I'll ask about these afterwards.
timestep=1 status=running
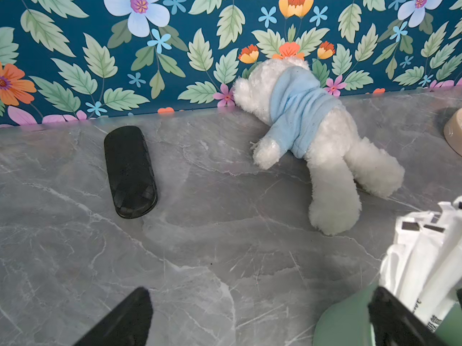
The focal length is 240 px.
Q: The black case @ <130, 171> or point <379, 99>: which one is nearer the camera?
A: the black case @ <130, 171>
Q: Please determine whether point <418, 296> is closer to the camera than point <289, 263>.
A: yes
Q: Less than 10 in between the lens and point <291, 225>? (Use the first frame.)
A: no
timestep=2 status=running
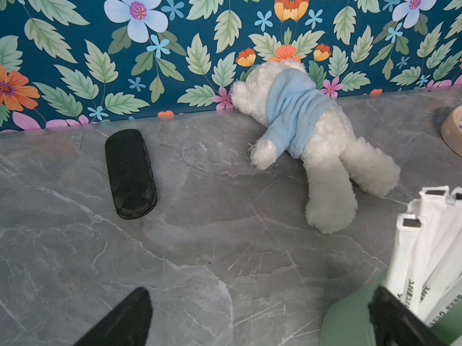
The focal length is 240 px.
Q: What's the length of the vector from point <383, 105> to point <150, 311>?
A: 23.6 in
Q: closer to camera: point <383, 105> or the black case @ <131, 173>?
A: the black case @ <131, 173>
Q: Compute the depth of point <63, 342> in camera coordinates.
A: 12.4 in
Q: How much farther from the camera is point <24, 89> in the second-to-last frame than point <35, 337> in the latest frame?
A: 5.3 in
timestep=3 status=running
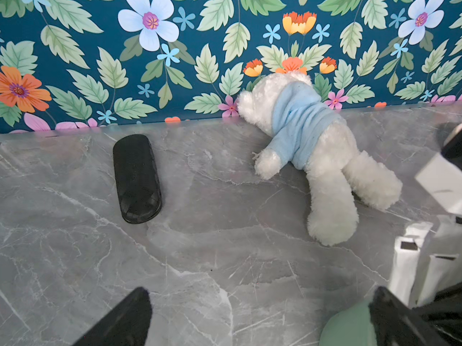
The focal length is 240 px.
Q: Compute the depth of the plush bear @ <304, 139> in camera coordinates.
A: 14.4 in
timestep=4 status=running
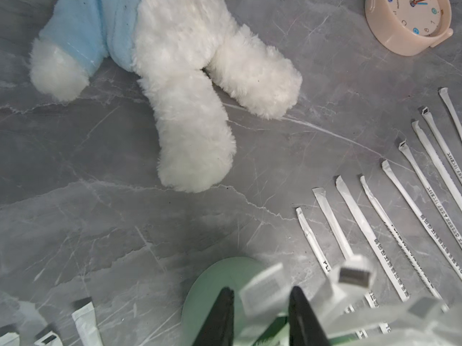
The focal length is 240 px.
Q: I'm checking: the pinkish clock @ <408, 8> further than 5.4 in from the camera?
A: yes
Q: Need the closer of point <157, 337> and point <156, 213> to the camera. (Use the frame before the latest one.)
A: point <157, 337>
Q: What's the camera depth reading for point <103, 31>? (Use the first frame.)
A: 15.7 in
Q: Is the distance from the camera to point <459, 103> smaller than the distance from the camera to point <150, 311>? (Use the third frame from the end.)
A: no
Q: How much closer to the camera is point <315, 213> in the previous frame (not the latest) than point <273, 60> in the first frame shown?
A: 2.4 in
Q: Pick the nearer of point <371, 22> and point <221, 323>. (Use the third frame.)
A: point <221, 323>
